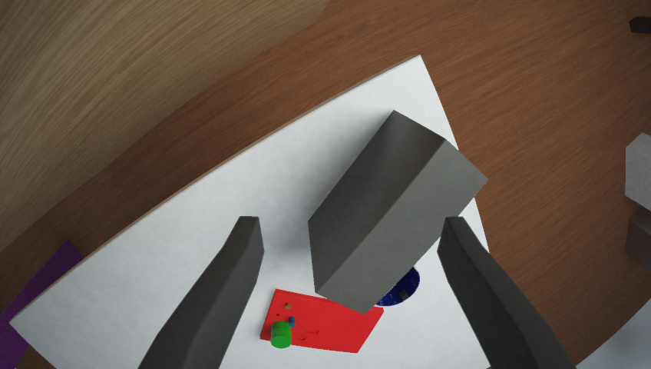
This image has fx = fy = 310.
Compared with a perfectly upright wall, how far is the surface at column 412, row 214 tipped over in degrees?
90 deg
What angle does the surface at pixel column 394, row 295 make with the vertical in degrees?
0 deg
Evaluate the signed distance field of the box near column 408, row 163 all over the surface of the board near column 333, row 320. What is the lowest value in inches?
4.8 inches
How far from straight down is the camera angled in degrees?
23 deg
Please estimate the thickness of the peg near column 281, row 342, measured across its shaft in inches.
1.4 inches
